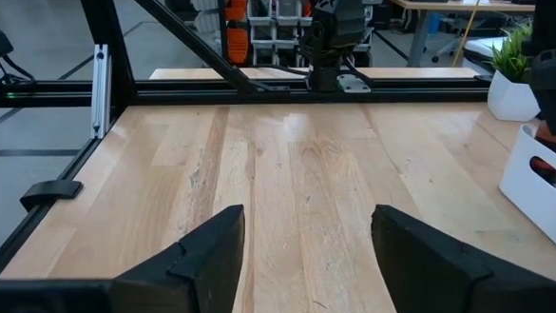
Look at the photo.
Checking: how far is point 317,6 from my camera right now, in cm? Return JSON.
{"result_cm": 49.2}
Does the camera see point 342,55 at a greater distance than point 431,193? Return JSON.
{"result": true}
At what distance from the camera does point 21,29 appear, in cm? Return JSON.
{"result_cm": 348.8}
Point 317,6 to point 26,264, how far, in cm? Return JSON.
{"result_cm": 49.9}
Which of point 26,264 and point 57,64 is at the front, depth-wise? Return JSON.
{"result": "point 26,264"}
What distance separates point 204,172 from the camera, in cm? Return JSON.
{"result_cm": 39.6}
